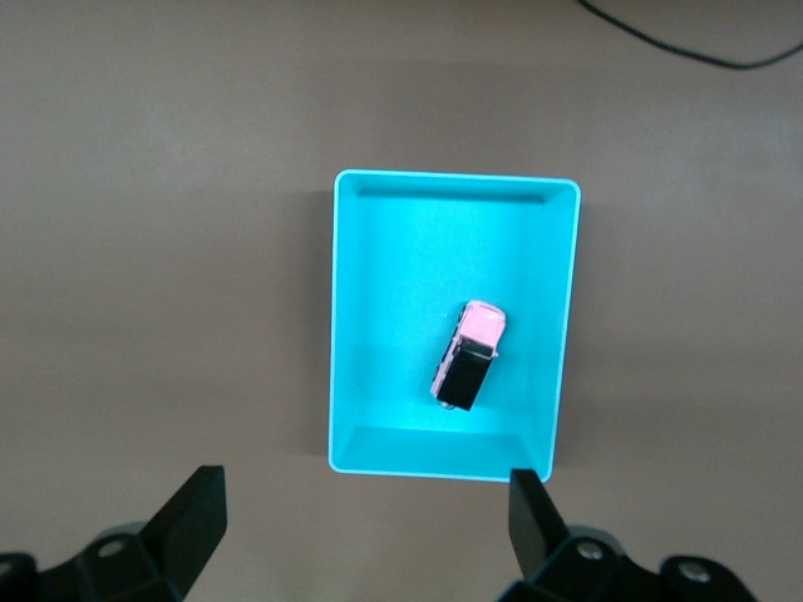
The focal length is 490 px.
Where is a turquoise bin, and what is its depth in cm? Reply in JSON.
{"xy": [428, 243], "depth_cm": 58.4}
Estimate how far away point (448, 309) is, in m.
0.597
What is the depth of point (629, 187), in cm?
56.5
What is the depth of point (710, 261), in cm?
57.5
